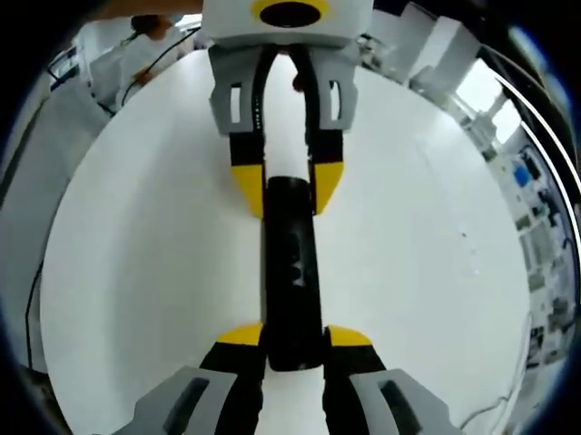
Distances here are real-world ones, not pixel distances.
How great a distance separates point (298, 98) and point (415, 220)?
26.1cm

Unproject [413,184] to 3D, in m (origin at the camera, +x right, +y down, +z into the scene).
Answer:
(0.175, -0.069, 0.231)

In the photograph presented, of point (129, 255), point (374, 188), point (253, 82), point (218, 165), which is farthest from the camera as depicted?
point (374, 188)

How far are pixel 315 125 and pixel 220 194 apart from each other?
106 millimetres

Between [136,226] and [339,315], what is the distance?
0.667 ft

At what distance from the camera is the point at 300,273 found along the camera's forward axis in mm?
130

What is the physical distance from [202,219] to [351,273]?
14.0cm

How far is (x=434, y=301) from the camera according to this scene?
16.6 cm

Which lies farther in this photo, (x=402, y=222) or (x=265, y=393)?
(x=402, y=222)

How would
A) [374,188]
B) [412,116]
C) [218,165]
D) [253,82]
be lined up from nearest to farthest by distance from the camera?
[253,82] → [218,165] → [374,188] → [412,116]

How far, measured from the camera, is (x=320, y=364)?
0.347 ft

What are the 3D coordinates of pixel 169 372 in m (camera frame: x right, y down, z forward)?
(-0.100, 0.115, 0.100)

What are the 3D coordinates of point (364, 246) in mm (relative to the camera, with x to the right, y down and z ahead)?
(69, 14, 175)

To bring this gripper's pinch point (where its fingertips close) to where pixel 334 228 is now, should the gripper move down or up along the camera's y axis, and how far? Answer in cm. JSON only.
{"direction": "up", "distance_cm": 5.8}

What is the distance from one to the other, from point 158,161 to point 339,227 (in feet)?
0.697

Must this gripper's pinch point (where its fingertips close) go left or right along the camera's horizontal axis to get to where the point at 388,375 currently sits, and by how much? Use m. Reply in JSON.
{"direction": "right", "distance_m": 0.025}

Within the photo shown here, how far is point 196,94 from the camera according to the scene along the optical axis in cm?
23.4

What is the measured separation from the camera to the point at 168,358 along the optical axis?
0.105 metres

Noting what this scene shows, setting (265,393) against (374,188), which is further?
(374,188)

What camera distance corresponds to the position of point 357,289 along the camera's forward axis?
0.158 meters

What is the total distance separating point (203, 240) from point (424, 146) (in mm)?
417

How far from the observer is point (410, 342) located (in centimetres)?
14.4

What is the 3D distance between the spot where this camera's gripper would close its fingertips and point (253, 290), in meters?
0.045

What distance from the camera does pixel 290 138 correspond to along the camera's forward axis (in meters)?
0.215

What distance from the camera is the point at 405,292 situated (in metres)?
0.165

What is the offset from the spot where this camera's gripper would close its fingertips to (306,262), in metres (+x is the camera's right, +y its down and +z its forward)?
(-0.001, -0.034, 0.007)

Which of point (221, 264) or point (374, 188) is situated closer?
point (221, 264)
